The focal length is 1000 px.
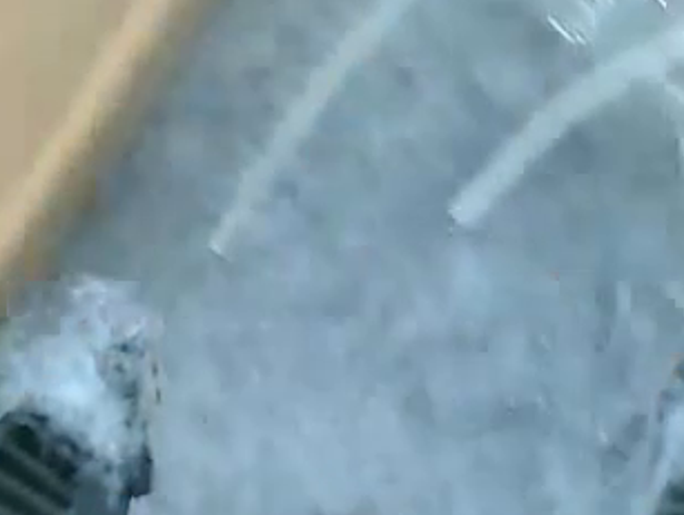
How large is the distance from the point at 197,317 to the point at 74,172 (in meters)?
0.047

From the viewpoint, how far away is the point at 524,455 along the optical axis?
231 mm

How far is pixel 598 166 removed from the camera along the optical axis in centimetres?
23.9

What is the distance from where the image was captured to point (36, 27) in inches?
9.24

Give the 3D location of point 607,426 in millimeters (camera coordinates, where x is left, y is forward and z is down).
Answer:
(-57, 233, 37)

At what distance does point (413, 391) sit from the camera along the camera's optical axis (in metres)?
0.231

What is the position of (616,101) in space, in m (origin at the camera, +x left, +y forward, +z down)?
(-0.062, 0.240, -0.036)

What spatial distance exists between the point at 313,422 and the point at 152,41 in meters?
0.092

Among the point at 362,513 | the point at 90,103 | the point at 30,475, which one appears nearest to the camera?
the point at 30,475

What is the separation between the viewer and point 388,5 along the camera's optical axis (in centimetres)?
24.0

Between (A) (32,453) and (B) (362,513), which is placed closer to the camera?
(A) (32,453)

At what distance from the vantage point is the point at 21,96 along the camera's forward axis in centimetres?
23.3

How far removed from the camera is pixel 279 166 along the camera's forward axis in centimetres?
23.5

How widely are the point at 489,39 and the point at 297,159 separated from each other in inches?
2.09

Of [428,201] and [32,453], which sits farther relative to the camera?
[428,201]

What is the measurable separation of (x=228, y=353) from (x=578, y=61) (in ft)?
0.345

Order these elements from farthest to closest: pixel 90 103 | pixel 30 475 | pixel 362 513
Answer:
1. pixel 362 513
2. pixel 90 103
3. pixel 30 475

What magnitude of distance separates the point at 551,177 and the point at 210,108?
8.0cm

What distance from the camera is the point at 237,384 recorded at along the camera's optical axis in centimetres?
22.9

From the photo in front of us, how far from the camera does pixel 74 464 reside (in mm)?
109

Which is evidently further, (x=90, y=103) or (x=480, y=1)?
(x=480, y=1)

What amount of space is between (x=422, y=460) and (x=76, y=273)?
0.089m

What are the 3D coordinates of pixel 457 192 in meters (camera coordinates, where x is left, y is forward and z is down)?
(-0.026, 0.236, -0.015)
